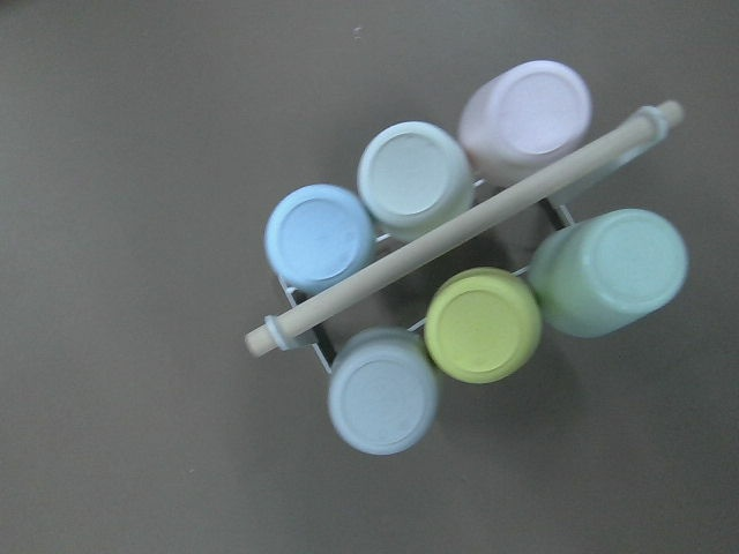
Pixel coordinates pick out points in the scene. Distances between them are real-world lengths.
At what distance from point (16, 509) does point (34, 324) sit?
14.9 cm

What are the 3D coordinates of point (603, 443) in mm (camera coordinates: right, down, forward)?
(187, 131, 430)

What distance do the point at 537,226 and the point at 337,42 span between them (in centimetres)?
23.6

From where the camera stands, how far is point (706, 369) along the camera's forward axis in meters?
0.435

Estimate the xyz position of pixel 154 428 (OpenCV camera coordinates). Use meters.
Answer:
(-0.176, 0.121, 0.437)

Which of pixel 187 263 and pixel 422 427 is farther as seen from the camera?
pixel 187 263

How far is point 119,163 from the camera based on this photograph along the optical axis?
0.461 m

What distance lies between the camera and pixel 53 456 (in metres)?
0.436

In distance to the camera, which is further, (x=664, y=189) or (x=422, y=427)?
(x=664, y=189)

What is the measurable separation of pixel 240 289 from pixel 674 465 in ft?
1.244

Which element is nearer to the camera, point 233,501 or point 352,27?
point 233,501

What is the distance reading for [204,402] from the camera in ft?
1.440

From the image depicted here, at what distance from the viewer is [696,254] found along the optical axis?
0.446 meters

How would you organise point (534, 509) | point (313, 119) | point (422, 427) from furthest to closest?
1. point (313, 119)
2. point (534, 509)
3. point (422, 427)

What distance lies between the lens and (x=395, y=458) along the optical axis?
43.2 cm

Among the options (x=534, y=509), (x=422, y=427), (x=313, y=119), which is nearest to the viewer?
(x=422, y=427)

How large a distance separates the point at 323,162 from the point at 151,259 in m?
0.166

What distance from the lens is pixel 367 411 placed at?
0.282 m

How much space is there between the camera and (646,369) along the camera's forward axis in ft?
1.430

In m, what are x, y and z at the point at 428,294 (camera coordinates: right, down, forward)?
(0.049, 0.012, 0.444)

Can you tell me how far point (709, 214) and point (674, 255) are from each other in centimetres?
21.3

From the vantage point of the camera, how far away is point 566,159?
0.910ft

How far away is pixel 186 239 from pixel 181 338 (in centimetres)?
8.3
